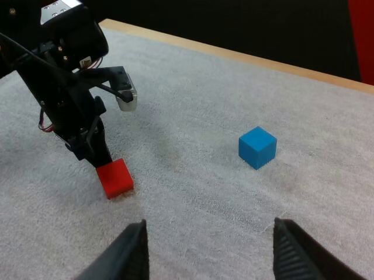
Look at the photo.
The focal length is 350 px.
Taking depth into account, the red cube at (115, 178) and the blue cube at (257, 147) are 20.8 cm apart.
Checking point (189, 149) against point (76, 35), the farther from the camera turns out to be point (189, 149).
The picture puts the red cube at (115, 178) at a depth of 50.5 cm.
Point (310, 176) appears at a camera distance of 51.9 cm.
